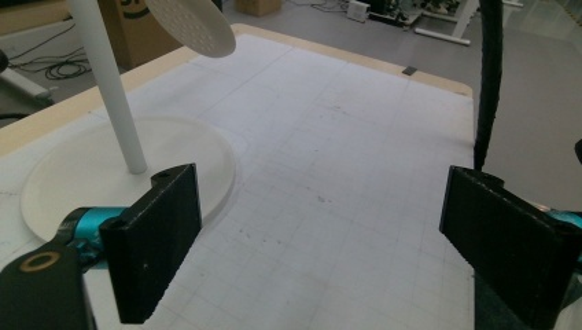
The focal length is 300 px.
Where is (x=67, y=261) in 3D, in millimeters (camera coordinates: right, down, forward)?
(-45, 19, 59)

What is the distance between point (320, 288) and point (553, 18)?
4.317 meters

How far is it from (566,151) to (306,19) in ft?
7.490

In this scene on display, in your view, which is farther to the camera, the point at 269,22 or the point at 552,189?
the point at 269,22

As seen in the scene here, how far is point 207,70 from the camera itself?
533 mm

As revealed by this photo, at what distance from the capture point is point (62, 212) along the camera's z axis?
0.277 meters

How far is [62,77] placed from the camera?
1.669 meters

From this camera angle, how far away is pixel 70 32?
2120mm

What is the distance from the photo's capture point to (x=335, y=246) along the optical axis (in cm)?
29.1

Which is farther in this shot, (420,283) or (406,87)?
(406,87)

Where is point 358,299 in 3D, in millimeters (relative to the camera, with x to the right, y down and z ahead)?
(58, 115, 256)

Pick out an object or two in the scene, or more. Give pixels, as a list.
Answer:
- perforated bowl (192, 22)

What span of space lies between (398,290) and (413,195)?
5.00 inches

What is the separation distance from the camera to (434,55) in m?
2.555

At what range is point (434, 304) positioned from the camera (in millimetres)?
258

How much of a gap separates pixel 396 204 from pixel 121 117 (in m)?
0.301

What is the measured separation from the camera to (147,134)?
0.371m

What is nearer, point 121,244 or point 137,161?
point 121,244
